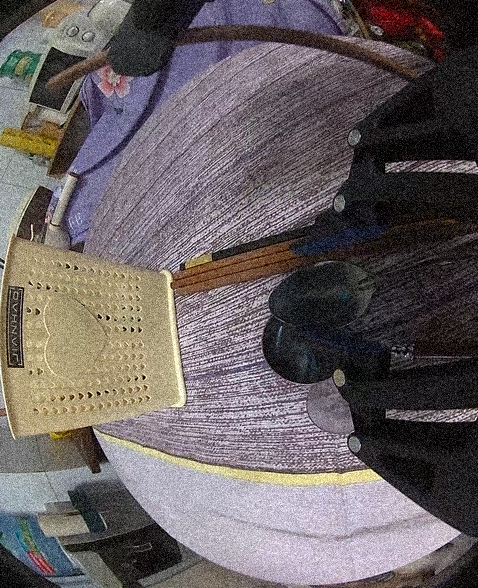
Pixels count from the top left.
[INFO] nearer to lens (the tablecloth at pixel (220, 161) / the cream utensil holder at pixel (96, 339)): The cream utensil holder
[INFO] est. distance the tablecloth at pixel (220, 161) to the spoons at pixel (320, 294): 16.1cm
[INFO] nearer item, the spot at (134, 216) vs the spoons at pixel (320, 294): The spoons at pixel (320, 294)
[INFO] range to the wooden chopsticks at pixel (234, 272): 16.3cm
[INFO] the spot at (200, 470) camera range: 17.3cm
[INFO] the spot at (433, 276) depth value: 8.7cm
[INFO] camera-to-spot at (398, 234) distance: 9.8cm
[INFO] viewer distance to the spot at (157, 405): 16.9cm
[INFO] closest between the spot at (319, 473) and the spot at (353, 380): The spot at (353, 380)
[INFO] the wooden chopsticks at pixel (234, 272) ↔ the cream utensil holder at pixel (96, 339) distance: 11.3cm
